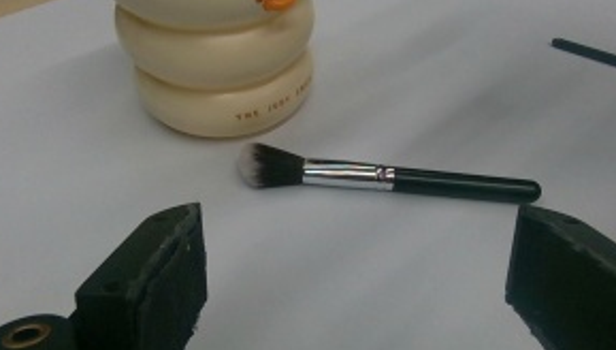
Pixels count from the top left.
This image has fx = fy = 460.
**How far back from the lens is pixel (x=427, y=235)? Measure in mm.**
220 millimetres

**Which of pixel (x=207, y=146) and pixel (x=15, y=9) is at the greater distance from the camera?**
pixel (x=15, y=9)

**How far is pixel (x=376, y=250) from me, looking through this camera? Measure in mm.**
214 millimetres

